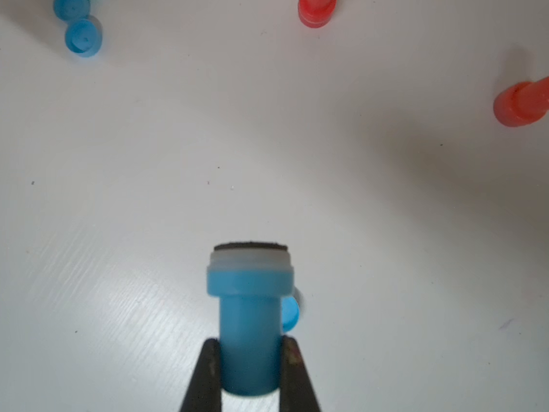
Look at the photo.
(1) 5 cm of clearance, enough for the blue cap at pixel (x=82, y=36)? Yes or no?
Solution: yes
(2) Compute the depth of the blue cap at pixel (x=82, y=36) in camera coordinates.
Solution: 24.5 cm or so.
